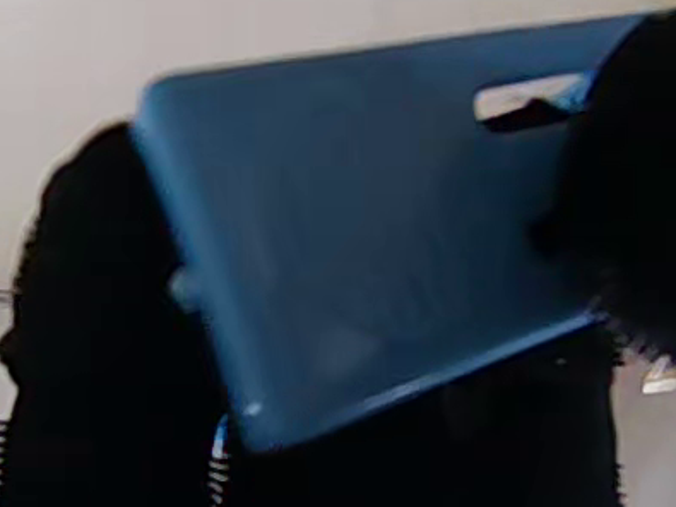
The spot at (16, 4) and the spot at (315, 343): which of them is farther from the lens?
The spot at (16, 4) sits farther back.
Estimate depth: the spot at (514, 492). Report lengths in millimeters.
Depth: 97 mm.
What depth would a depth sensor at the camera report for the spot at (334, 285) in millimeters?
That's 89 mm.
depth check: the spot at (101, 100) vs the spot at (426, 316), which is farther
That would be the spot at (101, 100).
